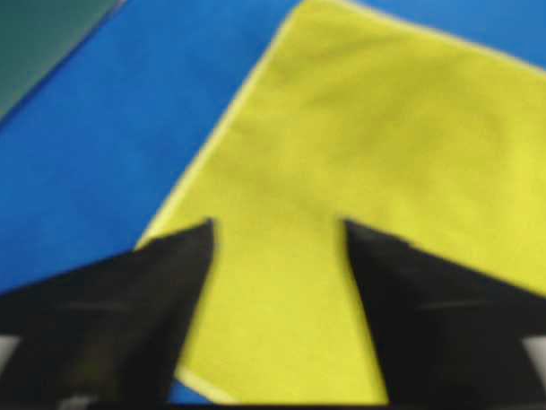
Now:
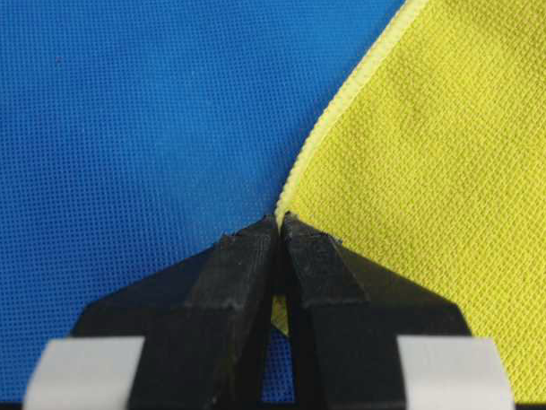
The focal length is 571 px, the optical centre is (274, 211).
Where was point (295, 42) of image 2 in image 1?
[122, 204]
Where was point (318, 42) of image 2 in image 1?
[135, 202]
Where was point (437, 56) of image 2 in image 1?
[202, 198]
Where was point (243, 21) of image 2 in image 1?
[93, 198]
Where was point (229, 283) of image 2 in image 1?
on the gripper
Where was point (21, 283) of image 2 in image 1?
out of view
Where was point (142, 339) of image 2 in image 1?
on the gripper
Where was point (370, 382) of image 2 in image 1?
on the gripper
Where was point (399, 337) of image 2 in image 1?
on the gripper
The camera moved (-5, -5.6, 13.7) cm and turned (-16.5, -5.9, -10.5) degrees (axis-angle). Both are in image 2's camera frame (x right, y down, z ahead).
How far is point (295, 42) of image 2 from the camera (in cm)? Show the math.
Match in image 1: (122, 204)
Lens distortion: small
Without the rotation = (122, 204) rotated by (16.5, 5.9, 10.5) degrees = (197, 13)
Disparity in x = 197 - 295 = -98 px
Pixels from centre = 197 - 274 = -77 px
Depth = (focal length * move right - pixels from centre * move ahead) / disparity = (571 * (-5) - (-77) * 13.7) / (-98) = (-2855 - (-1054.9)) / (-98) = -1800.1 / (-98) = 18.4 cm
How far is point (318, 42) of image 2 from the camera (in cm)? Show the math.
Match in image 1: (135, 202)
Lens distortion: small
Without the rotation = (135, 202) rotated by (16.5, 5.9, 10.5) degrees = (210, 13)
Disparity in x = 210 - 318 = -108 px
Pixels from centre = 210 - 274 = -64 px
Depth = (focal length * move right - pixels from centre * move ahead) / disparity = (571 * (-5) - (-64) * 13.7) / (-108) = (-2855 - (-876.8)) / (-108) = -1978.2 / (-108) = 18.3 cm
